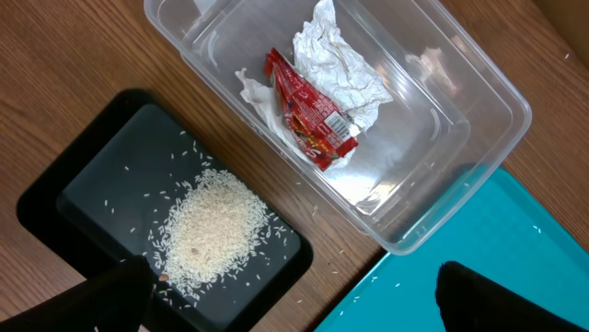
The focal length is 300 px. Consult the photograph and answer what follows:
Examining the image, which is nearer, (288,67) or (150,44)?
(288,67)

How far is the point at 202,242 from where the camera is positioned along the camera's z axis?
351mm

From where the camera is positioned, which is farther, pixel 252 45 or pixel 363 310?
pixel 363 310

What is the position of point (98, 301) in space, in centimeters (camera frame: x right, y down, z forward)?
(-4.7, 3.2, 7.0)

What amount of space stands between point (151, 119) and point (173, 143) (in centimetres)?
3.7

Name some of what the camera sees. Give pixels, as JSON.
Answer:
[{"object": "clear tub", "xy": [492, 124]}]

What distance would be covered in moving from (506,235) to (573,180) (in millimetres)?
117

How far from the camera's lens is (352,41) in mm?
352

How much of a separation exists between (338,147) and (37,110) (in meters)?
0.337

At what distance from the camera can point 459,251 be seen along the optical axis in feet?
1.237

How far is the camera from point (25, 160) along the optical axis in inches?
13.10

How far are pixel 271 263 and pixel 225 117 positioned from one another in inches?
7.13

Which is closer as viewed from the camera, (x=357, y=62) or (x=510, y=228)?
(x=357, y=62)

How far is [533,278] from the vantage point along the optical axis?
387 millimetres

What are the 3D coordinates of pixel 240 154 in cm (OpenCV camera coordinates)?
(-6.5, -1.5, 35.2)

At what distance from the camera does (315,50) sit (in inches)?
12.65

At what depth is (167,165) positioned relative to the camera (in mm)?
343

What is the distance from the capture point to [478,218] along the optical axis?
376 mm
